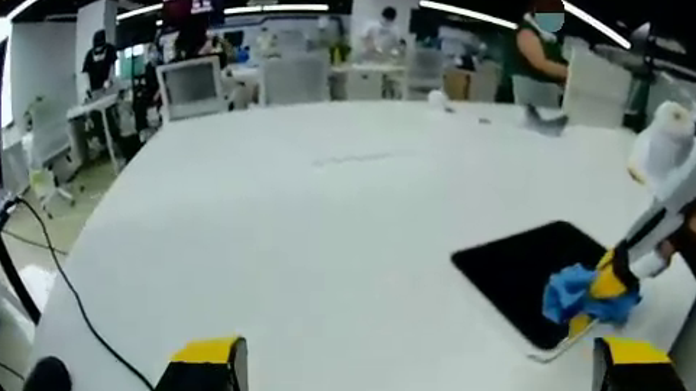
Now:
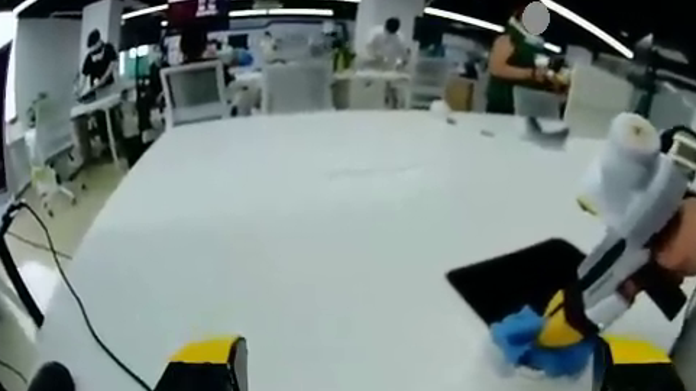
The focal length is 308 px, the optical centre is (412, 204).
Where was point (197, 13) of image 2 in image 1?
[192, 11]
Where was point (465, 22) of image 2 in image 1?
[461, 14]
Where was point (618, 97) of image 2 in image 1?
[616, 86]
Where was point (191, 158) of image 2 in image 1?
[188, 151]
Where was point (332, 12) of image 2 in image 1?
[327, 7]
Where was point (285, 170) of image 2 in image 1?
[283, 159]
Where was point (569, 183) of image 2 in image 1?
[571, 167]
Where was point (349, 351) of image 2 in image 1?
[352, 336]
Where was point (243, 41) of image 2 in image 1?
[239, 37]
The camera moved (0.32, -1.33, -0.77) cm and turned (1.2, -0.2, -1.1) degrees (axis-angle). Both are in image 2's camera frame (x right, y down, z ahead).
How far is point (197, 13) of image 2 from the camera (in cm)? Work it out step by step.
Same point in image 1: (192, 11)
Lens distortion: too large to triangulate
Depth ≈ 178.7 cm
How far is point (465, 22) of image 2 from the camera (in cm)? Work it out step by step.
Same point in image 1: (461, 14)
Lens distortion: too large to triangulate
Depth ≈ 506.6 cm
